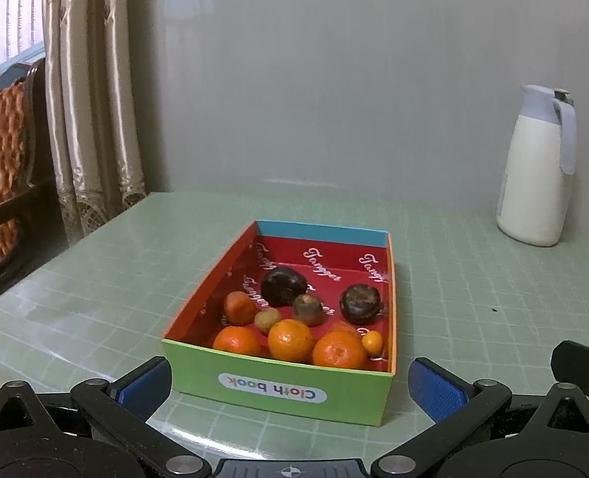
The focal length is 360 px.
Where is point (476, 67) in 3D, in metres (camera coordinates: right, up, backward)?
(0.340, 0.332, -0.567)

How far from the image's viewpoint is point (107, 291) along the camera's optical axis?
1.348ft

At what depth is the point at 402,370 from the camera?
0.300m

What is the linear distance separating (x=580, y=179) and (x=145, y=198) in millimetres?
939

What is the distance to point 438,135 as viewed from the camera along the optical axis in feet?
2.099

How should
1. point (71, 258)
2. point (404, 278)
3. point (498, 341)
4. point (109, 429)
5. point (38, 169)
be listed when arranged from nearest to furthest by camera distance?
point (109, 429), point (498, 341), point (404, 278), point (71, 258), point (38, 169)

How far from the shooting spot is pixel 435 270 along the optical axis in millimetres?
464

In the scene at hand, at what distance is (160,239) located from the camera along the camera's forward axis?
1.814ft

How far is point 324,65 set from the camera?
650 mm

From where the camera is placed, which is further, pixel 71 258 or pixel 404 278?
pixel 71 258

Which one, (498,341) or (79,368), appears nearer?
(79,368)

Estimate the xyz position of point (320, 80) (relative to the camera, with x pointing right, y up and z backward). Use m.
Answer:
(0.051, 0.314, -0.665)

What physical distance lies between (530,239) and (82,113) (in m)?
0.920

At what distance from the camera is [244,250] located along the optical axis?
42.9 centimetres

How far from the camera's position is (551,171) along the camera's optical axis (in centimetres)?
47.4

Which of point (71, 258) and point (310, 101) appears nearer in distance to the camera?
point (71, 258)

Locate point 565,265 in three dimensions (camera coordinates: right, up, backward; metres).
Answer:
(0.444, -0.031, -0.473)

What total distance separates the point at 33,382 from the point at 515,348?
0.488m

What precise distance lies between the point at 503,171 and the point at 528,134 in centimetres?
14.5

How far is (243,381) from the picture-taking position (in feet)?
0.808

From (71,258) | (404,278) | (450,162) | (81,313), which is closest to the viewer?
(81,313)

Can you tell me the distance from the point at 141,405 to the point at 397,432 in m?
0.209

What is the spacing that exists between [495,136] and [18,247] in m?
1.119
